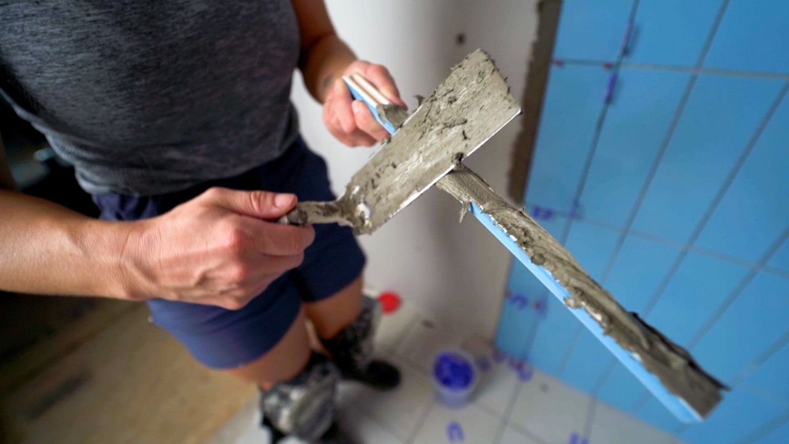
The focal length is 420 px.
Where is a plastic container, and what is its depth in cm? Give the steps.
Location: (454, 377)
Endpoints: (453, 348), (456, 406)
Span in the image = sqrt((456 - 453)**2 + (406 - 348)**2) = 58 px
True span ~ 15.9 cm
Distance from the camera = focal length * true span / span in the image = 420 * 15.9 / 58 = 115.1 cm
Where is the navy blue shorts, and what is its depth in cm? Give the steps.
Location: (282, 295)
Endpoints: (174, 335), (332, 195)
Span in the image = sqrt((332 - 174)**2 + (335 - 195)**2) = 211 px
True span ~ 38.3 cm
Distance from the camera = focal length * true span / span in the image = 420 * 38.3 / 211 = 76.2 cm
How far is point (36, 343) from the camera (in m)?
1.36
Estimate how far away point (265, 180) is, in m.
0.76
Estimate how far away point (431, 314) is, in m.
1.37
